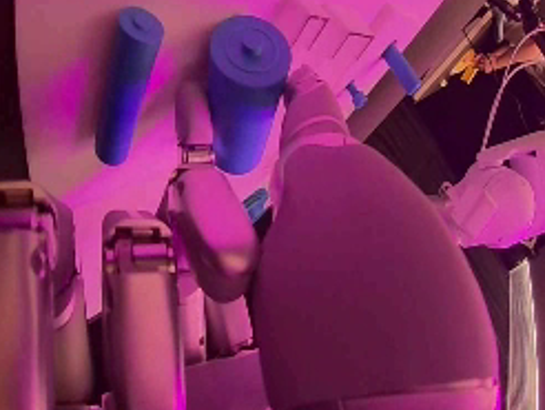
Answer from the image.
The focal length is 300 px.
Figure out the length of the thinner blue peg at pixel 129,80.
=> That's around 5.0 cm.
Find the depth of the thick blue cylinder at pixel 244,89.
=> Somewhere near 10.8 cm.
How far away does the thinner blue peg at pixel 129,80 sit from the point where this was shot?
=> The camera is 8.4 cm from the thinner blue peg at pixel 129,80.
